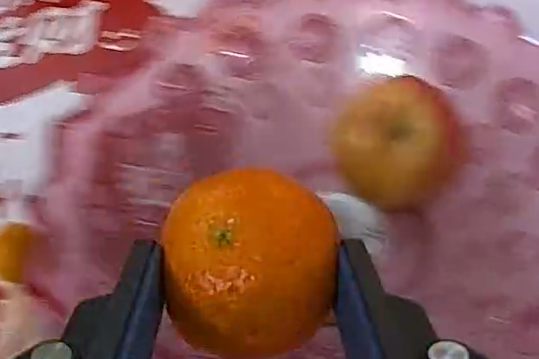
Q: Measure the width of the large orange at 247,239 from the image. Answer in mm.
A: ~37 mm.
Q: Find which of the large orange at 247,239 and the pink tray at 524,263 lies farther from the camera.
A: The pink tray.
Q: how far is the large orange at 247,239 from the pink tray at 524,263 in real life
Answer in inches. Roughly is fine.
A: ~7 in.
